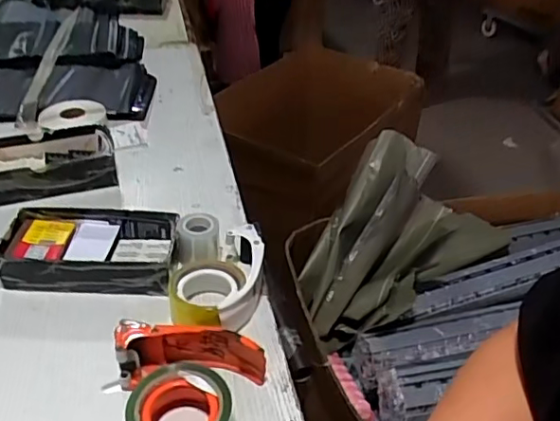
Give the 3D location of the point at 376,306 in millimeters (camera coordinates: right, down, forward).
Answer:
(182, 181, 1063)

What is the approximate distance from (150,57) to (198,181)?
49.7 cm

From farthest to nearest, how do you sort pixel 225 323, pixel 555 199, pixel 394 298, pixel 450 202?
pixel 555 199, pixel 450 202, pixel 394 298, pixel 225 323

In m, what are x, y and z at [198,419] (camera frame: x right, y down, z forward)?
(-0.083, 0.215, 0.575)

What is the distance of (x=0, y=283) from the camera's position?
695 mm

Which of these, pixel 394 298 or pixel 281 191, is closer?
pixel 394 298

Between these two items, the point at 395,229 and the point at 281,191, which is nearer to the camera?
the point at 395,229

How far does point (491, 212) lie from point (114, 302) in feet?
3.13

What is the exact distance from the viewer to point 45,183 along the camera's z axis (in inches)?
32.99

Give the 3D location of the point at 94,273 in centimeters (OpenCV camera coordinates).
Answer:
(-22.3, 7.6, 68.0)

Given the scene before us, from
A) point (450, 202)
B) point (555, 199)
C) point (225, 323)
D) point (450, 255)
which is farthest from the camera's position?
point (555, 199)

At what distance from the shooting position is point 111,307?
69.0 cm

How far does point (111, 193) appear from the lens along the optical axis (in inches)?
34.53

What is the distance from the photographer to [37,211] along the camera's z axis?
2.442 ft

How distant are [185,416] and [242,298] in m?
0.14

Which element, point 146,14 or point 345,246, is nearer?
point 345,246

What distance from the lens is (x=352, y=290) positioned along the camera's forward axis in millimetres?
1061

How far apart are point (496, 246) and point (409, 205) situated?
26.5cm

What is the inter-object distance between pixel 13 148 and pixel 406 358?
28.31 inches

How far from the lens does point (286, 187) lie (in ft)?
4.48

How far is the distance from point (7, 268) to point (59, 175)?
0.21 metres

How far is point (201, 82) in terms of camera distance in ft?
3.76

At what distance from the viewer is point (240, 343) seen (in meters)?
0.59
